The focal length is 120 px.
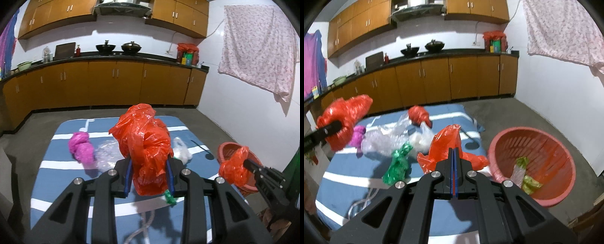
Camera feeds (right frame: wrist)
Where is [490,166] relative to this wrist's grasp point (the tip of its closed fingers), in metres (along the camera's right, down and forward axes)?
(0.078, 0.060, 0.104)

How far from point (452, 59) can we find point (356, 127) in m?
1.453

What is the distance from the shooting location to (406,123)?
1.111 feet

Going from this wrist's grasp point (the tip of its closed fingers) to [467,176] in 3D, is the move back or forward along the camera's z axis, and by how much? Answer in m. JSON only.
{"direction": "back", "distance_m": 0.054}

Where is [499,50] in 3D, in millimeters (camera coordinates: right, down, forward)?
(785, -1234, 1605)

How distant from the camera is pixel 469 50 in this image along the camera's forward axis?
1830mm

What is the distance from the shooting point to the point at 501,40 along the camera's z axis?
1.574 metres

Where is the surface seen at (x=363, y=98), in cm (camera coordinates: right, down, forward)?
(-19.7, -5.2, 18.9)

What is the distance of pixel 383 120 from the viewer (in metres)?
0.456

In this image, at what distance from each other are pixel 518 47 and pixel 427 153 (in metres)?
2.032

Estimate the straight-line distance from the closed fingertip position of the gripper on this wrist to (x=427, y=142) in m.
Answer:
0.157

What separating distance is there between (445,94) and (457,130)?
5.284 feet

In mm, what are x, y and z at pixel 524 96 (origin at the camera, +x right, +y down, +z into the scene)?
(1145, -423, 1610)

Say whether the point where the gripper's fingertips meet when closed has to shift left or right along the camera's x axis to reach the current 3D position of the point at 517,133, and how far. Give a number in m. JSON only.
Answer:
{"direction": "right", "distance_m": 0.210}

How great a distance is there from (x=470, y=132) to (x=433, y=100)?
1.448 meters

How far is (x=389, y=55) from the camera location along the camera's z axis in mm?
1632

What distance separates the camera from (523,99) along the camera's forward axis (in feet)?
5.425

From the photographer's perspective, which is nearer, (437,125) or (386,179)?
(386,179)

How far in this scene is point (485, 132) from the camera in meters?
1.144

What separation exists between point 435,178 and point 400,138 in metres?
0.247

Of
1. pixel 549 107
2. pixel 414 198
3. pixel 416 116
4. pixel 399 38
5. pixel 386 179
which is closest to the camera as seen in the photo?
pixel 414 198

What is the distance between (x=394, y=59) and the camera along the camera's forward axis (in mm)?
1685

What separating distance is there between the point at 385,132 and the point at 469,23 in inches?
90.41

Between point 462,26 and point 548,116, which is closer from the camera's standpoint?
point 548,116

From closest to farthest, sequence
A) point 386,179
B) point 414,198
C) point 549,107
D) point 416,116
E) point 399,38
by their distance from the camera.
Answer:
point 414,198 → point 386,179 → point 416,116 → point 549,107 → point 399,38

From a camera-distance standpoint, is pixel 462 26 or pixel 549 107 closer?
pixel 549 107

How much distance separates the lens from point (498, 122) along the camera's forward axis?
4.189ft
